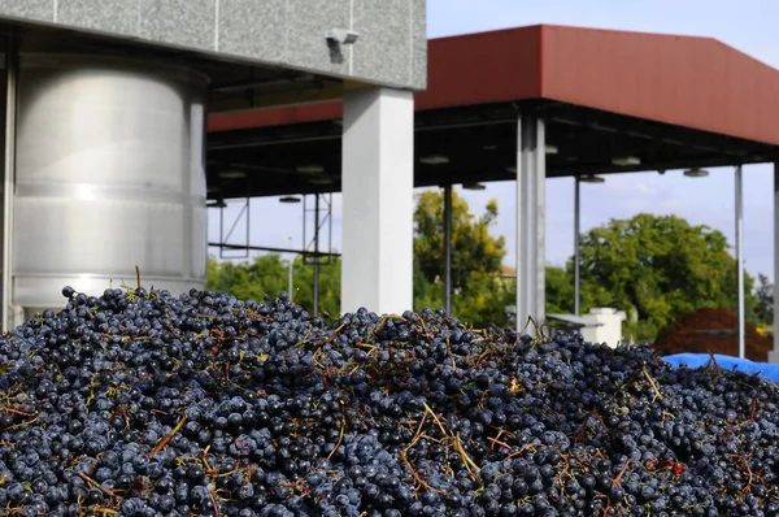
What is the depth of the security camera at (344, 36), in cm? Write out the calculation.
Opposite edges: (325, 32), (357, 40)
Real size ≈ 31.3 cm
Size in pixels = √((357 − 325)² + (40 − 32)²) = 33 px
Focal length ≈ 1210 px
Depth = focal length × real size / size in pixels = 1210 × 31.3 / 33 = 1147.7 cm
